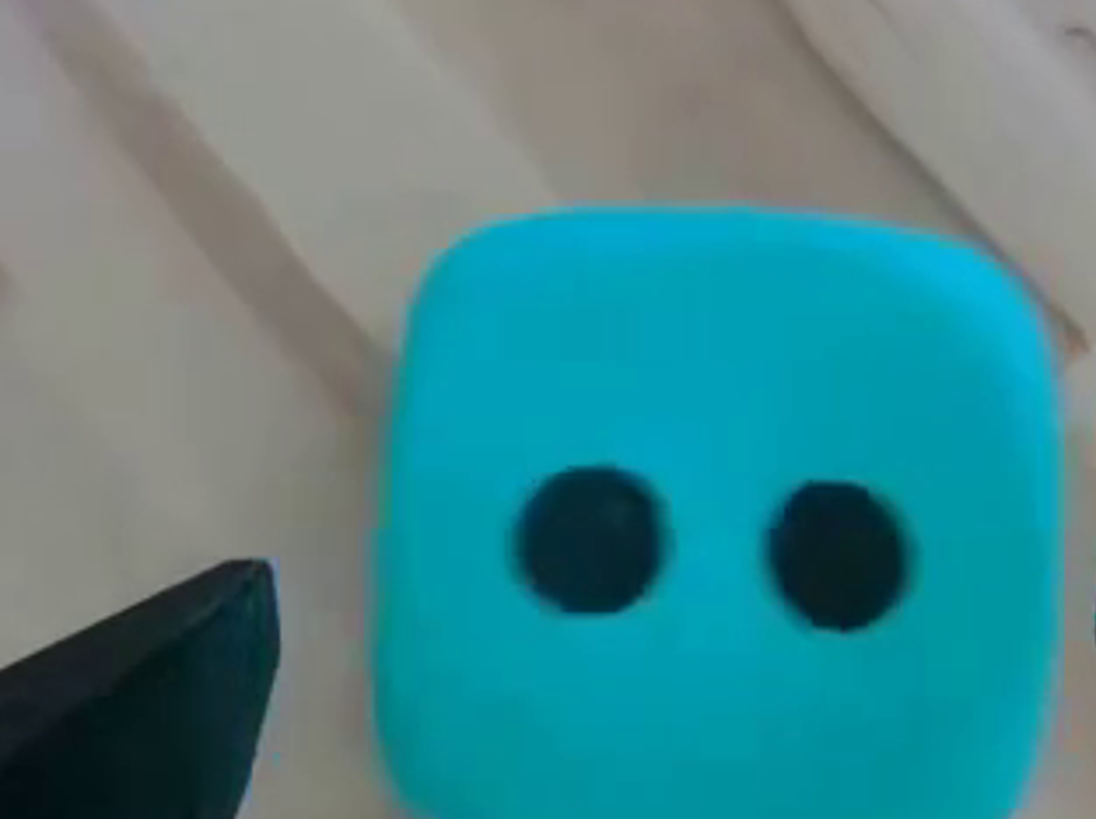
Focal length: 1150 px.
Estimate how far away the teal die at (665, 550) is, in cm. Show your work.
Actual size ≈ 7.7 cm
Edge pixels: (380, 540), (1055, 566)
Size in the image = √((1055 − 380)² + (566 − 540)²) = 676 px
Depth = focal length × actual size / size in the image = 1150 × 7.7 / 676 = 13.1 cm
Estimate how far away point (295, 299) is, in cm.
21.3
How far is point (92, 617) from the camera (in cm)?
21.1
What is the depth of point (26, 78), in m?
0.217
